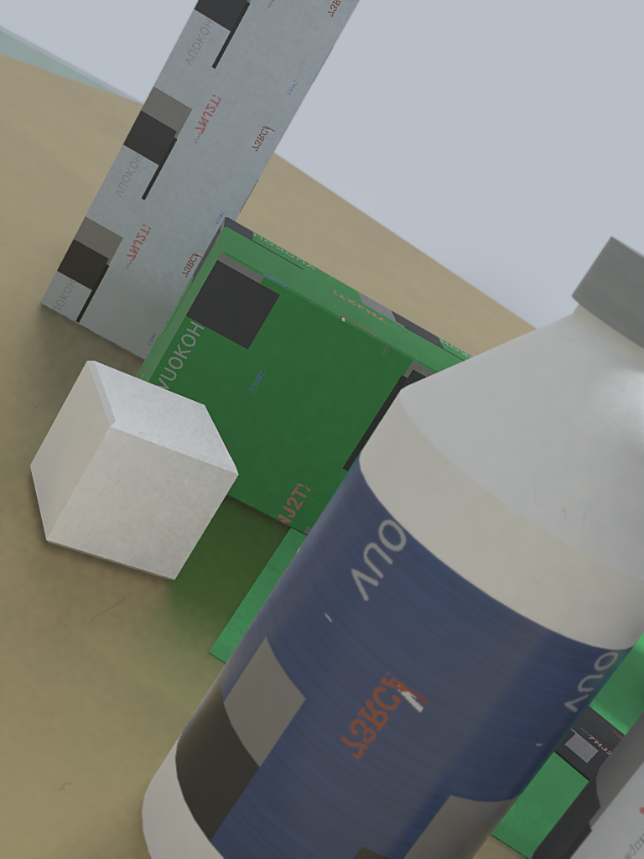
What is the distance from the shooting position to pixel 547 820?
0.340 meters

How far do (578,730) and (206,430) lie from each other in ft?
0.567

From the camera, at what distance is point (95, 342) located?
1.606ft

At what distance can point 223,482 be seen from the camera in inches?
13.08

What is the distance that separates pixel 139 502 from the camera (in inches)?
12.85

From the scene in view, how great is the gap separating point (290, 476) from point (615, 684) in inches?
6.38

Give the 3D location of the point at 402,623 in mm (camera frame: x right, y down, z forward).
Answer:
(14, 34, 207)

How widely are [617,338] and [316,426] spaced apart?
21.3 cm

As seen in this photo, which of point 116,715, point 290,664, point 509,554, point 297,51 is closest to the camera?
point 509,554

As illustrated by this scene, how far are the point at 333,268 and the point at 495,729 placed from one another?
0.775 metres

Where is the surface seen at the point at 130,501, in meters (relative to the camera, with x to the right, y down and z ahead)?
(-0.053, 0.020, 0.325)

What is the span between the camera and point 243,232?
0.439 metres

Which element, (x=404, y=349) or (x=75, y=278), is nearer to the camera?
(x=404, y=349)

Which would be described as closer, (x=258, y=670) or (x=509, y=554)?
(x=509, y=554)

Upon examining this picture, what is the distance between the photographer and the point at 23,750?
245mm

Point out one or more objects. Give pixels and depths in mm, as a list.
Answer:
- block (130, 472): 321 mm

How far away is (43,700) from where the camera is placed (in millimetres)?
263

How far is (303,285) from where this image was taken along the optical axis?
1.357 feet
